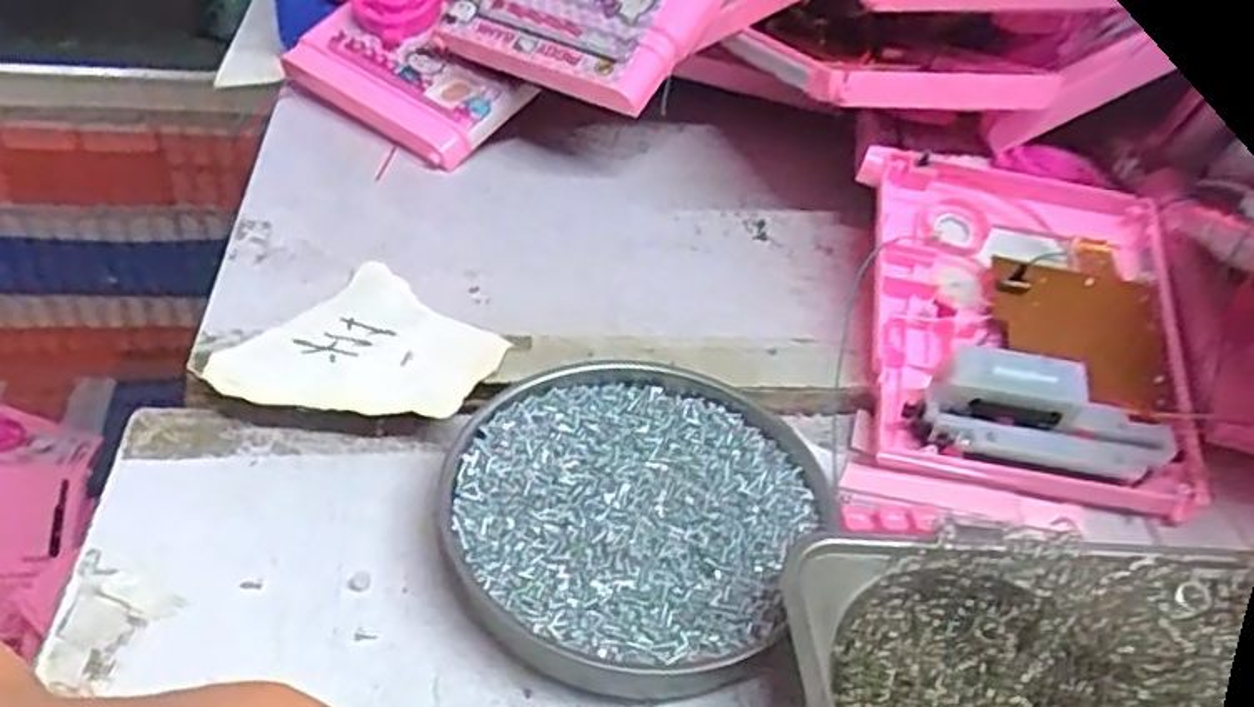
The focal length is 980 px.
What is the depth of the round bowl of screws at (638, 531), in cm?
35.1
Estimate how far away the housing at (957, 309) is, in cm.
43.1
